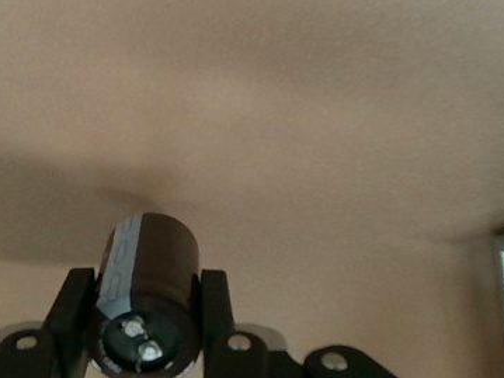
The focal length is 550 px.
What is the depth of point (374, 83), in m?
0.17
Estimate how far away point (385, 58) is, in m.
0.17
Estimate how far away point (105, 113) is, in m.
0.17
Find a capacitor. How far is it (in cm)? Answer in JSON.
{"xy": [145, 321], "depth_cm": 13.7}
